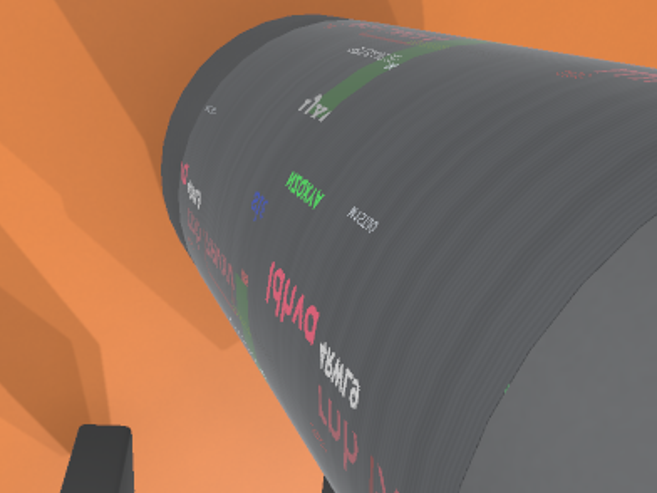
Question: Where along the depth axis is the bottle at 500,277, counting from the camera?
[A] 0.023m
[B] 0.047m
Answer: B

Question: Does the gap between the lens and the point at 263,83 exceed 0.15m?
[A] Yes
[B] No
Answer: B

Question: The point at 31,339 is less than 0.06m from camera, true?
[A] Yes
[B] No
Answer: B

